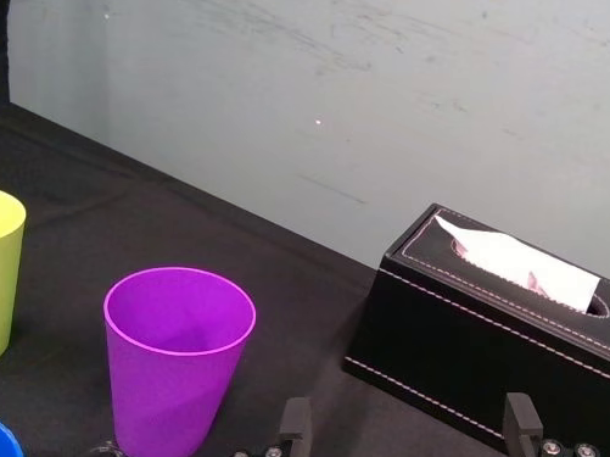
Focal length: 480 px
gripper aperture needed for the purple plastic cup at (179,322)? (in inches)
around 2.1 in
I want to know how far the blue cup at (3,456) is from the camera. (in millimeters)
around 140 mm
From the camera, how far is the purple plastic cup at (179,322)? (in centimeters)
around 24.9 cm
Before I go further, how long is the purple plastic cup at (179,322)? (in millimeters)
around 93 mm
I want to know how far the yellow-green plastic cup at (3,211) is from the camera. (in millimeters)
around 244 mm
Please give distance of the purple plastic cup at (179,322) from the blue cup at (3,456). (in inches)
around 4.4 in
